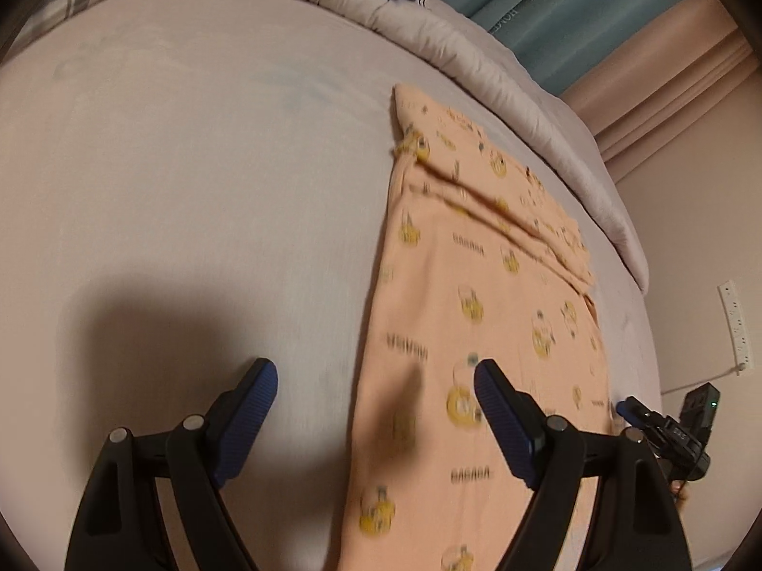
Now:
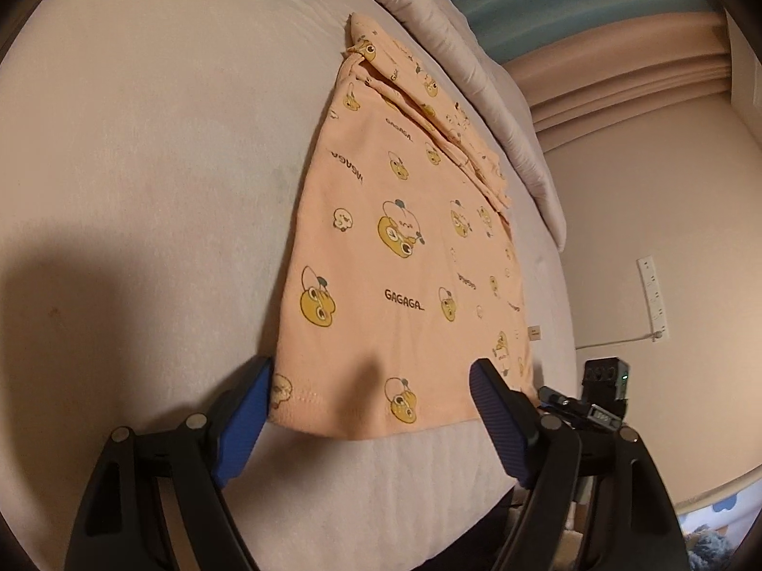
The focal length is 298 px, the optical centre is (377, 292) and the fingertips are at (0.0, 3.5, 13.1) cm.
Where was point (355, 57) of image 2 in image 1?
[406, 159]
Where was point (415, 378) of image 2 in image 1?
[474, 545]
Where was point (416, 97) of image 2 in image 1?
[485, 192]
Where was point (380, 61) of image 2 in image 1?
[436, 157]
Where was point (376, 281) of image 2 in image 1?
[441, 468]
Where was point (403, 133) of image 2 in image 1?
[474, 248]
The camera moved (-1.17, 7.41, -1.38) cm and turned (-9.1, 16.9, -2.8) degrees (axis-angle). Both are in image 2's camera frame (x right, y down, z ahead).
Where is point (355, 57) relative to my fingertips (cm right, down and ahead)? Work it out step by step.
Match in image 1: (406, 159)
Lens distortion: too large to triangulate
Depth by eye ~ 20.0 cm
Right of the camera ~ -1.9 cm
Down from the camera ~ -20.6 cm
Offset = (right, down, depth) - fingertips = (-1.9, -20.6, 20.0) - (0.0, 3.5, 13.1) = (-1.9, -24.1, 6.9) cm
Is that point where the fingertips would close? no
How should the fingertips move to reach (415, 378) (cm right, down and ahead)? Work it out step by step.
Match in image 1: (474, 545)
Lens distortion: too large to triangulate
Depth by eye ~ 16.4 cm
Right of the camera ~ 2.2 cm
Down from the camera ~ 4.9 cm
Offset = (right, down, depth) - fingertips = (2.2, 4.9, 16.4) - (0.0, 3.5, 13.1) = (2.2, 1.4, 3.3) cm
Is that point where the fingertips would close? no
